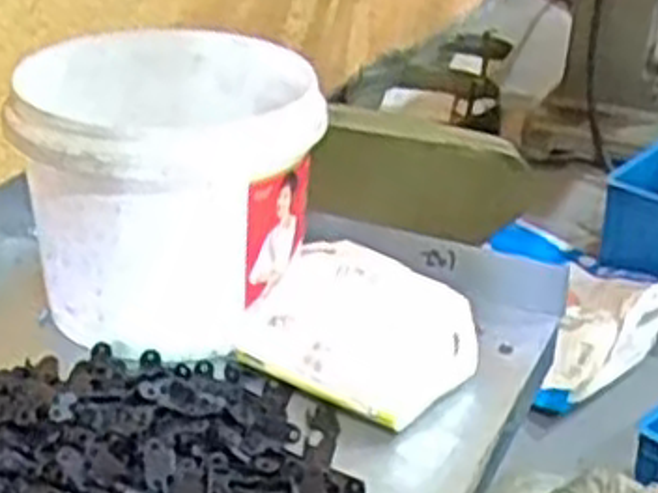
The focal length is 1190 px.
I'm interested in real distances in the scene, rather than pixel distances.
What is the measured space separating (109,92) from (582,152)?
2.222 meters

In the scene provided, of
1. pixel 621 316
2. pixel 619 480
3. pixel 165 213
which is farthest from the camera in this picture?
pixel 621 316

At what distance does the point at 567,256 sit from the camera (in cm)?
252.8

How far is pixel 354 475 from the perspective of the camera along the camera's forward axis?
0.633 m

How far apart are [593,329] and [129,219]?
5.320 feet

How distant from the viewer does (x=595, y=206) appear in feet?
9.120

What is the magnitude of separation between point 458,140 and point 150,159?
3.995ft

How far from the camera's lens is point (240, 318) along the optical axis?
72.9cm

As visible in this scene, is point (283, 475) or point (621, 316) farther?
point (621, 316)

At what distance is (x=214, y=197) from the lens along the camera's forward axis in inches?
26.53

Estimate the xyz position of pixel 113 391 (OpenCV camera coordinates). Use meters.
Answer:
(-0.120, 0.081, 0.668)

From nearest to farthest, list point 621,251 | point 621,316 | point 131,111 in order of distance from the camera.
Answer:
point 131,111, point 621,316, point 621,251

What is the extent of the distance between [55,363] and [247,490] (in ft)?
0.592

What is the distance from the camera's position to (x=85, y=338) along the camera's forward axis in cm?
74.2

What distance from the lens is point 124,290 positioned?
28.00 inches

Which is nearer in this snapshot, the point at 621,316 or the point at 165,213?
the point at 165,213

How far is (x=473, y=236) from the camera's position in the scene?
2.123 m

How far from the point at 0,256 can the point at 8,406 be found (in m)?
0.208

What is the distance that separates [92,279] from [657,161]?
2166 mm

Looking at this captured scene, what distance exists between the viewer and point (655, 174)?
8.483 ft

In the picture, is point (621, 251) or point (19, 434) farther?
point (621, 251)

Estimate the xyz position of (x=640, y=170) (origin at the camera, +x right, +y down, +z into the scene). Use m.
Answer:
(0.687, -0.167, 2.591)

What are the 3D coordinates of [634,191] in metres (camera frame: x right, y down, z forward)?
(0.641, -0.116, 2.465)
